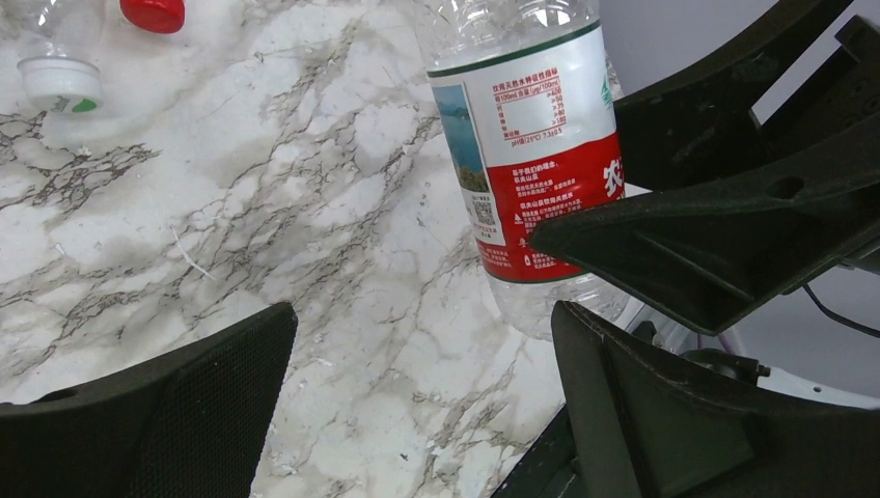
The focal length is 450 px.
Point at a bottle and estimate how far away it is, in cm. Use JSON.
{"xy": [512, 51], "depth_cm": 14.5}
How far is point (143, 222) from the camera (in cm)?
27.8
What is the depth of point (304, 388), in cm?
32.4
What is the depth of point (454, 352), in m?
0.40
